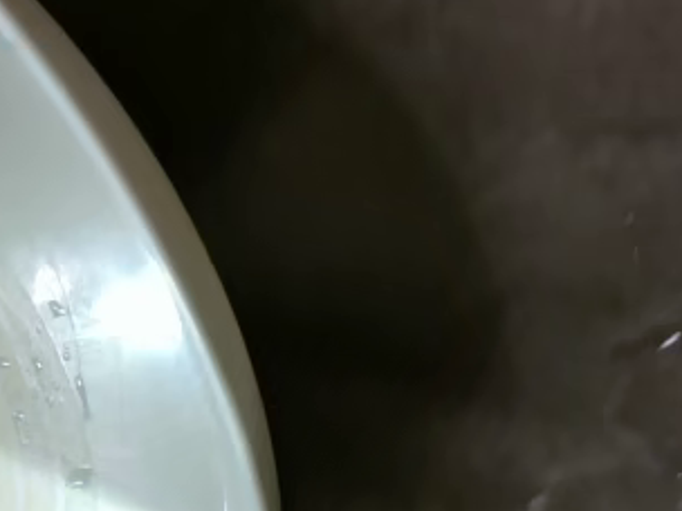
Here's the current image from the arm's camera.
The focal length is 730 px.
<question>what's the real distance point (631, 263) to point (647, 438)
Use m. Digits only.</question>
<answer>0.021</answer>
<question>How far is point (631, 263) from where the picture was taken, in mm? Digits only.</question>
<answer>83</answer>
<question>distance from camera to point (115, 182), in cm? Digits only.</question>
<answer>8.4</answer>
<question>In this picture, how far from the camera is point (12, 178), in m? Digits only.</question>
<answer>0.091</answer>
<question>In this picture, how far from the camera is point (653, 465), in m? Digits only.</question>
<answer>0.087</answer>
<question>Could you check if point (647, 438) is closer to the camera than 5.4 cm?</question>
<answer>No.</answer>
